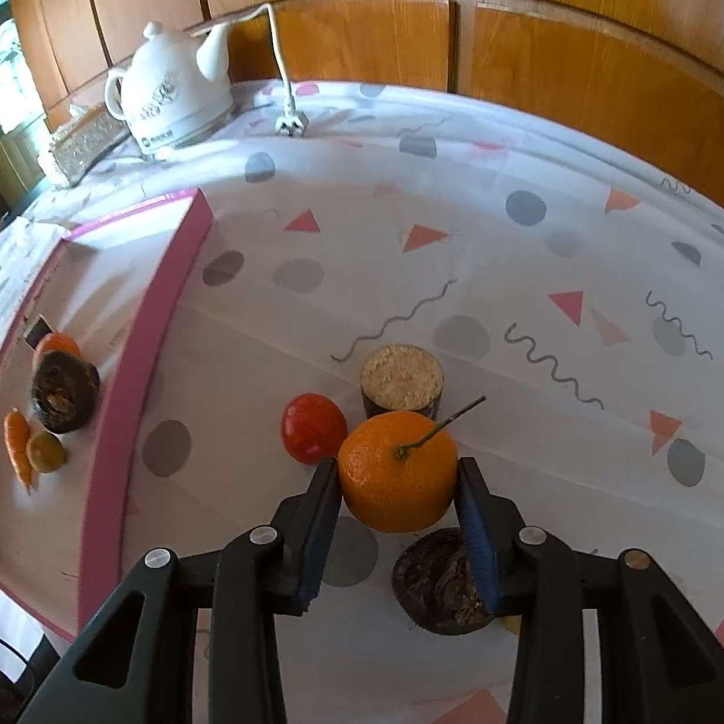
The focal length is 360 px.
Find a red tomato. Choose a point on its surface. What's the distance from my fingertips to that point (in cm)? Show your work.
Where the fingertips would meet: pixel (399, 470), depth ≈ 12.9 cm
Red tomato: pixel (314, 431), depth ≈ 14.2 cm
Ahead = object depth - fingertip depth = 14.2 - 12.9 = 1.3 cm
Right of the fingertips ≈ -3.4 cm
Down from the fingertips ≈ -1.2 cm
Distance = √(ahead² + right² + down²) = √(1.3² + (-3.4)² + (-1.2)²) = 3.8 cm
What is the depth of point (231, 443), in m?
0.157
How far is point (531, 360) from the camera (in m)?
0.181
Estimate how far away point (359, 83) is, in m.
0.313
